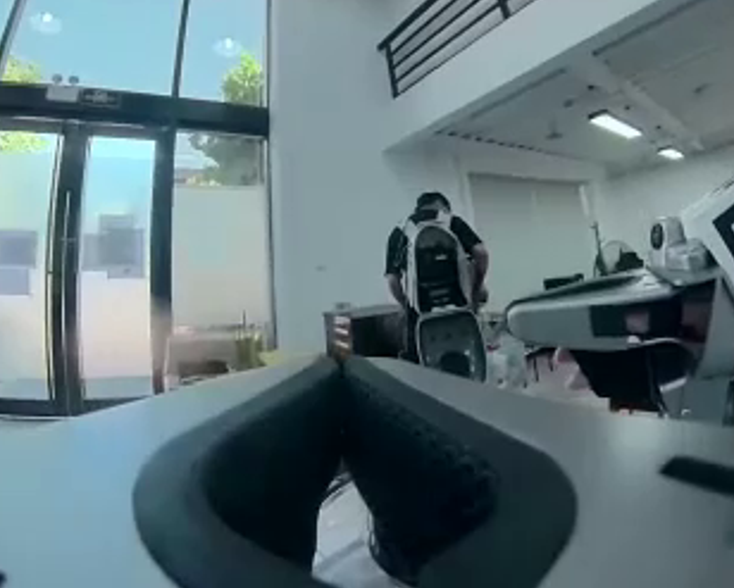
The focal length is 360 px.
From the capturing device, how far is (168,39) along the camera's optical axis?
295.9 cm

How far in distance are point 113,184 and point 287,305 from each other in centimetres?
214.5

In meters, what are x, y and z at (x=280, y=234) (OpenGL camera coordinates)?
(-0.908, 0.600, -3.656)

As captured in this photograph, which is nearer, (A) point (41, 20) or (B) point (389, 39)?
(A) point (41, 20)

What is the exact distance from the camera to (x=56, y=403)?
2.811 meters

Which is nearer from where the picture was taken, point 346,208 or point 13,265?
point 13,265

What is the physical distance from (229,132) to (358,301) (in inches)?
93.44

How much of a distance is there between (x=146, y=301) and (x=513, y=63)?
403.6cm

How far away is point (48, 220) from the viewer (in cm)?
262.4

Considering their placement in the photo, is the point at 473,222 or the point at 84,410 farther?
the point at 473,222

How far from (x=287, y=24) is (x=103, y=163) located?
2666 mm

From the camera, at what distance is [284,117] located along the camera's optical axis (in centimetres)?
354.1

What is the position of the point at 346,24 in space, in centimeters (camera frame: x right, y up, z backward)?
(-22.5, 343.7, -375.3)

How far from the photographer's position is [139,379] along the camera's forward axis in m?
3.214

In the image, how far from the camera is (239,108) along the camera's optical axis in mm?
3432

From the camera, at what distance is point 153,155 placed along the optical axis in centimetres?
305.3

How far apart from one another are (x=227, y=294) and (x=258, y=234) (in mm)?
706

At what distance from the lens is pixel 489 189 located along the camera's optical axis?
17.187ft

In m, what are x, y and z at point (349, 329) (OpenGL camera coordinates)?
(-0.143, -0.293, -3.000)

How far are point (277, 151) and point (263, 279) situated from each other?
1.400 meters

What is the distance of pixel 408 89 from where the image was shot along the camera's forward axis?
12.048 ft
